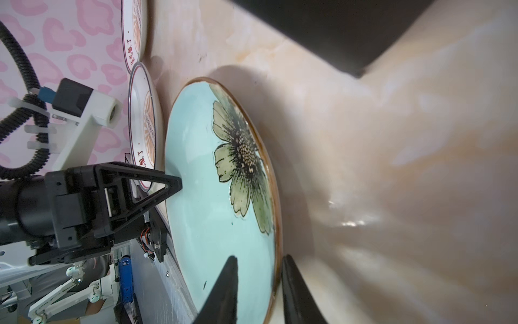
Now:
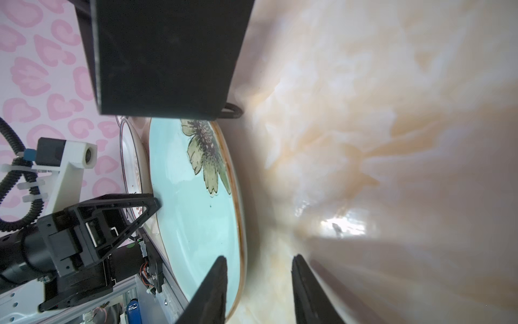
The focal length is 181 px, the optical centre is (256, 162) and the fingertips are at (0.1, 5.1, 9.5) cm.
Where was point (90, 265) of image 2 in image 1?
[99, 235]
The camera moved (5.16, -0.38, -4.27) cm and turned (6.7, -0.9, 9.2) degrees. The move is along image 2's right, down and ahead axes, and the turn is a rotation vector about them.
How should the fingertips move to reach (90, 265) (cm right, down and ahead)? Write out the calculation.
Match in image 1: (99, 235)
Lens distortion: small, but non-square pixels can throw off triangulation
Depth by eye ≈ 20.2 cm
Right of the camera ≈ -18.6 cm
Down from the camera ≈ 10.7 cm
Offset = (right, down, depth) - fingertips = (-18.6, 10.7, 20.2) - (0.1, 5.1, 9.5) = (-18.7, 5.6, 10.7) cm
Between the fingers? no
